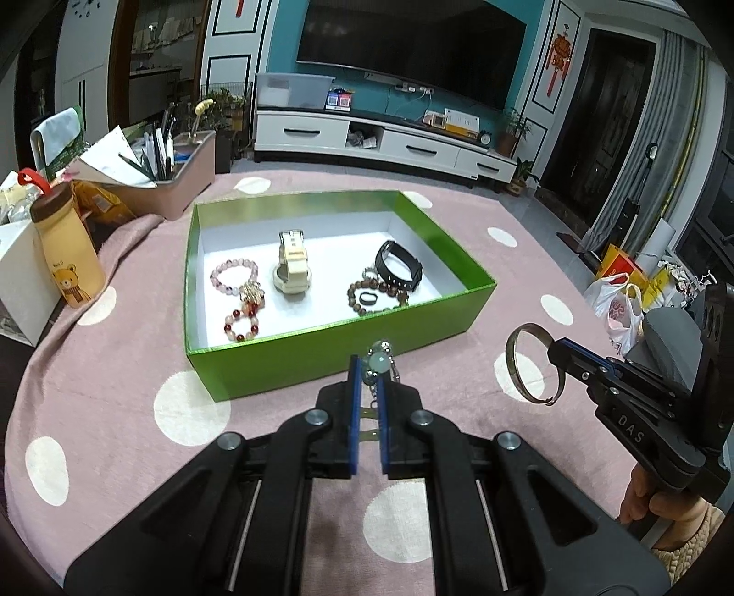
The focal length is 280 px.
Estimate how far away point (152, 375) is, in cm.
19.0
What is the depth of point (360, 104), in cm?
176.5
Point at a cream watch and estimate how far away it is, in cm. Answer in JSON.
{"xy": [291, 271], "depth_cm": 25.1}
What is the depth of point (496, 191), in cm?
220.5
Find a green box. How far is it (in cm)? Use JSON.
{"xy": [320, 348], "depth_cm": 19.8}
